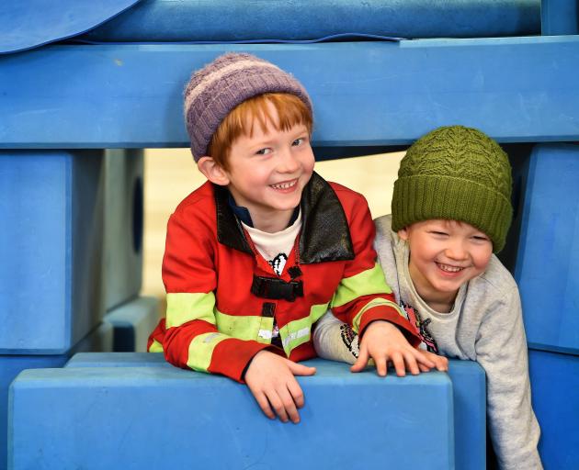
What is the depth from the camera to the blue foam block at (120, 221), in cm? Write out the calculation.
Edges: (123, 149), (120, 305)
Real size across the view ≈ 30.5 cm
Size in the image = √((123 − 120)² + (305 − 149)²) = 156 px
Focal length ≈ 2440 px
Depth = focal length × real size / size in the image = 2440 × 30.5 / 156 = 477.1 cm
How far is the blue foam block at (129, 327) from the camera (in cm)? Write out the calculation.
Edges: (103, 320), (159, 320)
Real size across the view ≈ 10.7 cm
Size in the image = 159 − 103 = 56 px
Depth = focal length × real size / size in the image = 2440 × 10.7 / 56 = 466.2 cm
